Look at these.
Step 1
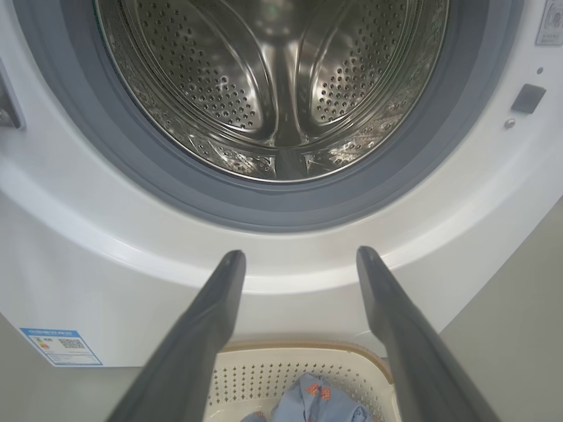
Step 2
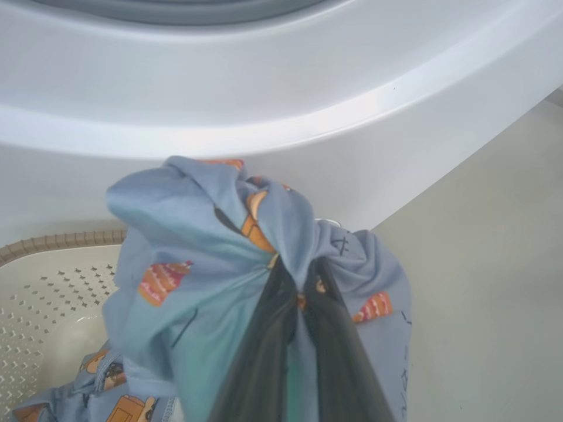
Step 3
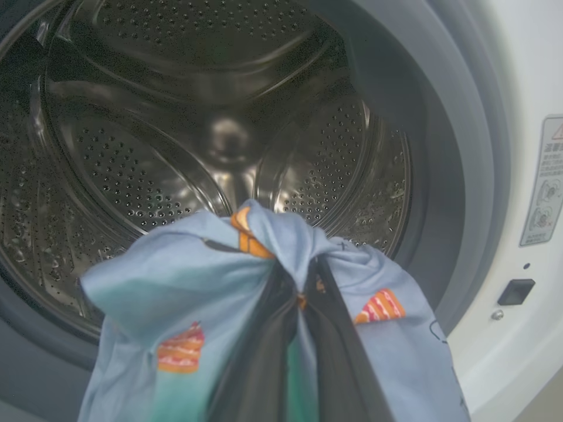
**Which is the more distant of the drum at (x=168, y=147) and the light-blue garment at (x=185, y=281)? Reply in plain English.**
The drum, it's more distant.

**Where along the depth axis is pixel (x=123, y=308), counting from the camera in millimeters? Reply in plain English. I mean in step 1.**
332 mm, roughly.

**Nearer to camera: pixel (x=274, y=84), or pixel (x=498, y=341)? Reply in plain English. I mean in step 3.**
Pixel (x=498, y=341) is nearer.

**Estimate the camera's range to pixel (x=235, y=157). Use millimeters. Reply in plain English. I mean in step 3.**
Depth: 439 mm.

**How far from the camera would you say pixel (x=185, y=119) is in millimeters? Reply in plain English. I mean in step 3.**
It's about 401 mm away.

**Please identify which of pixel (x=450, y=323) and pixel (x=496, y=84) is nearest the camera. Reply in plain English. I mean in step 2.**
Looks like pixel (x=496, y=84).

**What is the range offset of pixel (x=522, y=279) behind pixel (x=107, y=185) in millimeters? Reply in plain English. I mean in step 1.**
422 mm more distance.

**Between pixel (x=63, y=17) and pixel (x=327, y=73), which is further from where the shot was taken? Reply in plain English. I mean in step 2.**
My answer is pixel (x=327, y=73).

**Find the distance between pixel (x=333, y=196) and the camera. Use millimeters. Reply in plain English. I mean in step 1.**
Its depth is about 286 mm.

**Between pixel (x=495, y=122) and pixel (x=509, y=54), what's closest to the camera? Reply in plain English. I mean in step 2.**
Pixel (x=509, y=54) is closer to the camera.

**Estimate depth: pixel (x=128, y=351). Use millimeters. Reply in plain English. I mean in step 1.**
That's 403 mm.

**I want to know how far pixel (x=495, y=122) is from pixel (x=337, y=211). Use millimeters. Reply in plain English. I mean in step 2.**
approx 159 mm

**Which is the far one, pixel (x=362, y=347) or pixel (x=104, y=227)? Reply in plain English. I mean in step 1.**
Pixel (x=362, y=347) is the more distant one.

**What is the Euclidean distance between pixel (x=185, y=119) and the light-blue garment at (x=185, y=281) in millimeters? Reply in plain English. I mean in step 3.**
Close to 361 mm.

